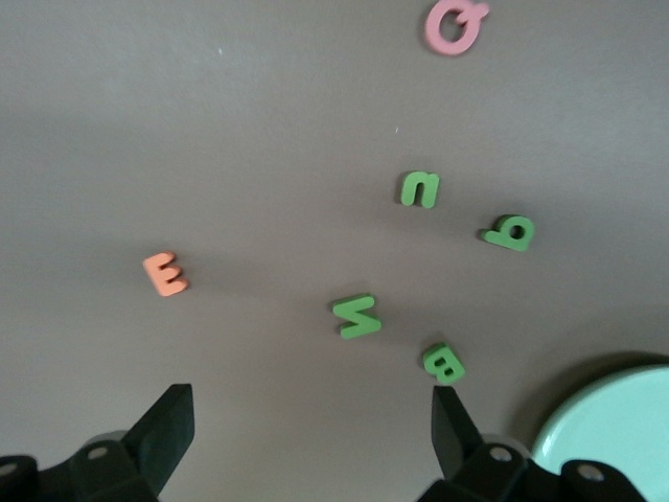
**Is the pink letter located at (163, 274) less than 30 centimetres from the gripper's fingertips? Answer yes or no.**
yes

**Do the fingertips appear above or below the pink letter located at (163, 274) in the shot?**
In the shot, the fingertips are below the pink letter located at (163, 274).

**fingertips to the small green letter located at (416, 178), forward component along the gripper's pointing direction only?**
About 12.3 centimetres.

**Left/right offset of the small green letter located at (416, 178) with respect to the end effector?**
Best guess: 6.4 centimetres right.

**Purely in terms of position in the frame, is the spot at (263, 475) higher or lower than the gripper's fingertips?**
The spot at (263, 475) is lower in the frame.

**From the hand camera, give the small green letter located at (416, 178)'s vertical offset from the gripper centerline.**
Just 10.5 centimetres up.

